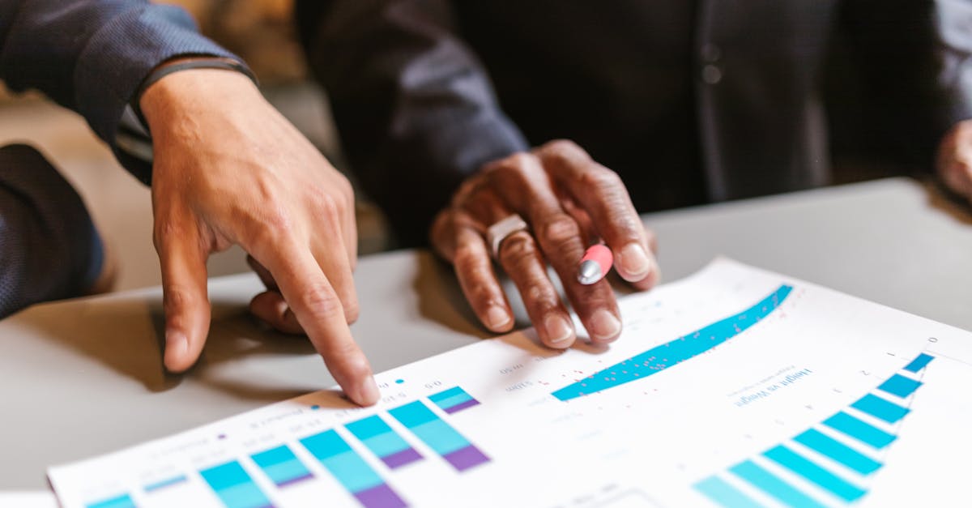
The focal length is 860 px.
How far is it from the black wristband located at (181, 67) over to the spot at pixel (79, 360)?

That's roughly 153 mm.

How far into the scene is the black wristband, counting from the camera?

I'd estimate 436 mm.

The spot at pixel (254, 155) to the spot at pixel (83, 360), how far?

Looks like 123 mm.

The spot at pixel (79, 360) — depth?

About 397 mm.

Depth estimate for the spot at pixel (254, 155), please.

The camera is 409 mm from the spot at pixel (254, 155).

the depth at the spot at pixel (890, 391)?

Somewhere near 360 mm.

